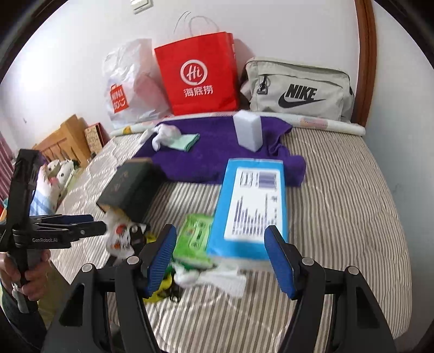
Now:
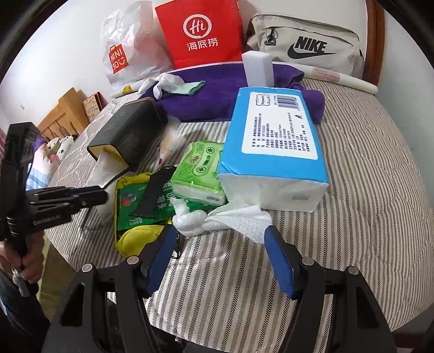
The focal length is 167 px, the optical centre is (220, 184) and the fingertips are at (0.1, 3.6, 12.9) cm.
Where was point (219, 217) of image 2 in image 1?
[208, 277]
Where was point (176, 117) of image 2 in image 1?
[173, 178]
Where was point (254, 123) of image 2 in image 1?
[236, 208]
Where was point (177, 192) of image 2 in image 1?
[177, 258]
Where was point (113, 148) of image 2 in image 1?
[119, 209]
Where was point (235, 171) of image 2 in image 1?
[219, 253]
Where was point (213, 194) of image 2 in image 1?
[203, 263]
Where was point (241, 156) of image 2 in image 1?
[223, 242]
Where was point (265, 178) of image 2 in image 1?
[241, 259]
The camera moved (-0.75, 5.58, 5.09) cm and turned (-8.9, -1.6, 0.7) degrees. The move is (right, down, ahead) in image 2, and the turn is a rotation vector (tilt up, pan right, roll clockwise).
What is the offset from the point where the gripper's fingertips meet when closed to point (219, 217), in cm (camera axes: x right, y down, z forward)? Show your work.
In image 1: (208, 277)
Lens distortion: too large to triangulate
Depth ≈ 14.8 cm
Right of the camera = (x - centre x) · depth / focal length = (219 - 220) · 14.8 / 167 = -0.1 cm
Down from the camera = (y - centre y) · depth / focal length = (217 - 184) · 14.8 / 167 = 2.9 cm
From the fingertips = (right, down, depth) - fingertips = (-0.1, 2.9, 14.8) - (0.1, 3.6, 12.9) = (-0.2, -0.7, 1.9) cm
Between the fingers? no
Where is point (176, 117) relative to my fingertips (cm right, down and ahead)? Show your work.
In image 1: (173, 178)
Lens distortion: too large to triangulate
Depth ≈ 26.8 cm
Right of the camera ≈ -7.7 cm
Down from the camera ≈ -11.7 cm
From the fingertips = (right, down, depth) - fingertips = (-7.7, -11.7, 26.8) - (0.1, 3.6, 12.9) = (-7.8, -15.3, 13.9) cm
Between the fingers? no
